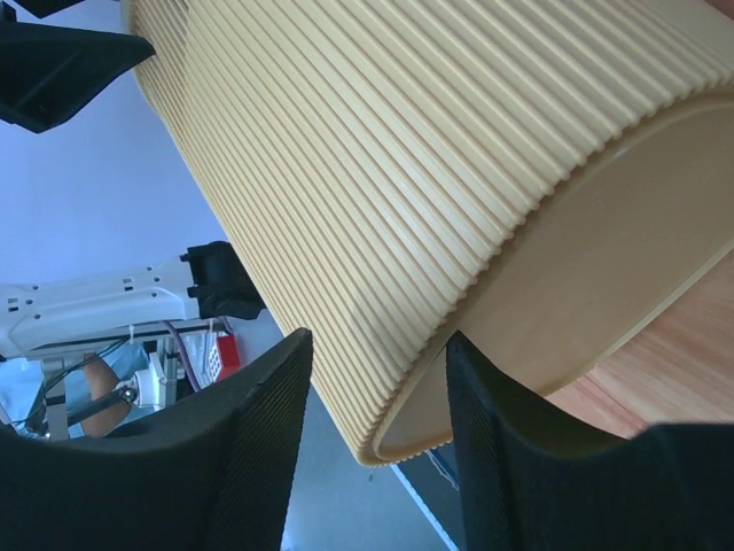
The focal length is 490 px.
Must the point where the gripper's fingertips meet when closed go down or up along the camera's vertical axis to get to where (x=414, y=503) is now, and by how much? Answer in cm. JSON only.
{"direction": "down", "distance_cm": 20.9}

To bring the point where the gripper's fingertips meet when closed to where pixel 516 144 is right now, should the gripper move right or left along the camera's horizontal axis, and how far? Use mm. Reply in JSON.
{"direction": "right", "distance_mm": 34}

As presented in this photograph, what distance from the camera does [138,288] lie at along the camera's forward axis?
55.4cm

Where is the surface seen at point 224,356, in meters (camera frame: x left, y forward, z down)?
(0.266, 0.947, 0.152)

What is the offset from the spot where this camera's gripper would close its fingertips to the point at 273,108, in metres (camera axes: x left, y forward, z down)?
(0.039, 0.042, -0.083)

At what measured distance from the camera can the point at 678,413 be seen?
0.269 meters

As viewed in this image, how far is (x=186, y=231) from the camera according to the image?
89.5cm

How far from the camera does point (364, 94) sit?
15.4 centimetres

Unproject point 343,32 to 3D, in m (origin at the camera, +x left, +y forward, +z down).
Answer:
(0.007, 0.160, -0.079)

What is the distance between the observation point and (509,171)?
12.0 centimetres

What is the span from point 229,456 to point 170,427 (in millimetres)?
10

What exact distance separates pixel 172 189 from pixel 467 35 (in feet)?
2.632

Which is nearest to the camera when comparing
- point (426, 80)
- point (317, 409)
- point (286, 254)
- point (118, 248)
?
point (426, 80)

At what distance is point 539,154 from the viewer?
0.380 feet

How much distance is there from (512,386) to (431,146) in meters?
0.072

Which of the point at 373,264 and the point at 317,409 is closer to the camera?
the point at 373,264

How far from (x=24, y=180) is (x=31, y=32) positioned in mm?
580

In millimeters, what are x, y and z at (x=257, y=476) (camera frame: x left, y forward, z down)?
(20, 94, 38)

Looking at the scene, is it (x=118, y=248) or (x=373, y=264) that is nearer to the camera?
(x=373, y=264)

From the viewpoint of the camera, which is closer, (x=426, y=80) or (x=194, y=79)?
(x=426, y=80)

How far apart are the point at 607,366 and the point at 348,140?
0.783 ft

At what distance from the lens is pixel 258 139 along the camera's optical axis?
0.204m

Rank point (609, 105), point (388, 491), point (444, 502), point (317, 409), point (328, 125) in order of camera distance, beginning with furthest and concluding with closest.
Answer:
point (317, 409) > point (388, 491) > point (444, 502) > point (328, 125) > point (609, 105)

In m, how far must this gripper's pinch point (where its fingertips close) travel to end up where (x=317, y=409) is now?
0.556

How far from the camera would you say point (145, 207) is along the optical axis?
0.840 m

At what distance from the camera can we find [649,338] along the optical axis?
0.280 meters

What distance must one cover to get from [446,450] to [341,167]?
350 millimetres
